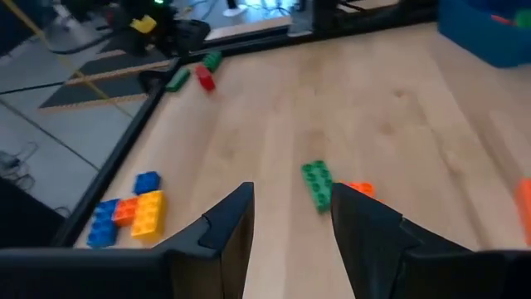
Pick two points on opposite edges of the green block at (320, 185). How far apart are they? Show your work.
Physical span ≈ 2.9 cm
Endpoints: (310, 190), (332, 181)
Apparent span = √((332 - 310)² + (190 - 181)²) = 24 px
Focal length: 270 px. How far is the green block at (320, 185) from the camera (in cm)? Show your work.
Depth = focal length × physical span / apparent span = 270 × 2.9 / 24 = 32.6 cm
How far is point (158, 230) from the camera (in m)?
0.339
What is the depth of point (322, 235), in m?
0.297
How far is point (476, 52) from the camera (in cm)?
43.1
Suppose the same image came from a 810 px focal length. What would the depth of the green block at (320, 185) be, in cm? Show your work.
Depth = focal length × physical span / apparent span = 810 × 2.9 / 24 = 97.9 cm
